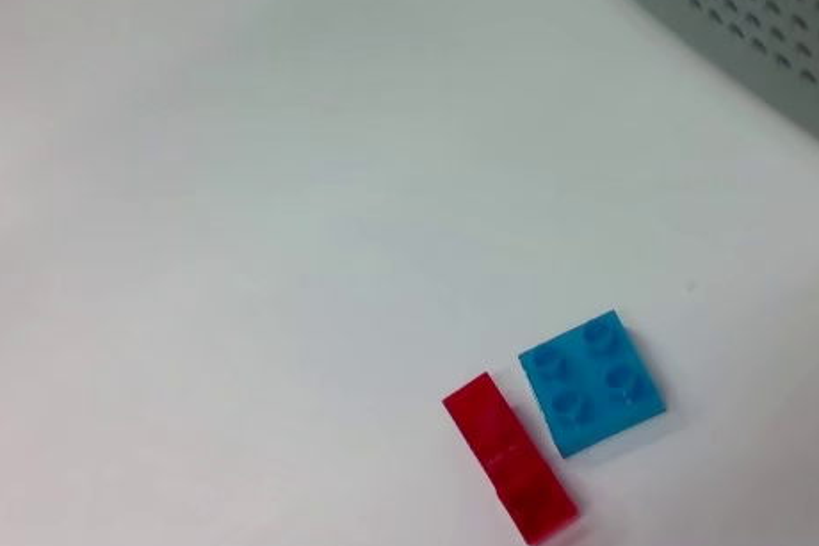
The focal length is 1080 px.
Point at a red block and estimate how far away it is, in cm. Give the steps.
Location: (511, 481)
Opposite edges: (487, 476), (535, 445)
Apparent span = sqrt((535 - 487)^2 + (476 - 445)^2) = 57 px
Physical span: about 1.5 cm
Distance from the camera = focal length * physical span / apparent span = 1080 * 1.5 / 57 = 28.4 cm
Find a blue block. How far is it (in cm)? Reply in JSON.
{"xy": [593, 381], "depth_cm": 30.0}
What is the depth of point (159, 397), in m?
0.37
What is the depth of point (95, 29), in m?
0.55
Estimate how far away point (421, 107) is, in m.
0.42
